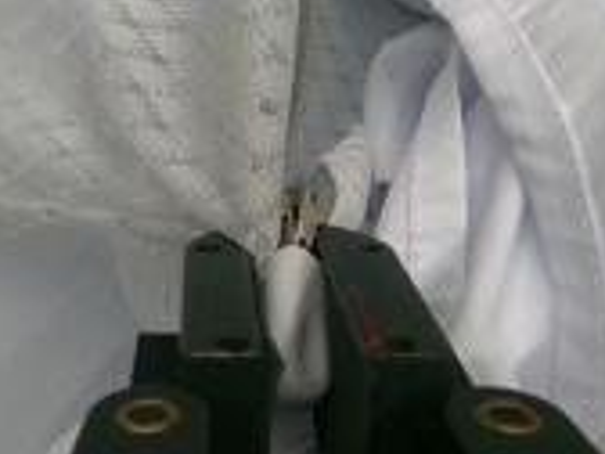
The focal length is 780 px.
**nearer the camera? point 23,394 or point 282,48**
Point 282,48, by the look of it.

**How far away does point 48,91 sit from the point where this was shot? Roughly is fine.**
About 12 cm.

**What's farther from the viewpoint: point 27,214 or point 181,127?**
I'd go with point 27,214.

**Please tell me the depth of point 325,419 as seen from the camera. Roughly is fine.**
It's about 9 cm away.

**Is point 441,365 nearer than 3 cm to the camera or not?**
Nope

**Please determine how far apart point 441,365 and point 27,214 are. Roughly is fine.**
Straight line: 8 cm.

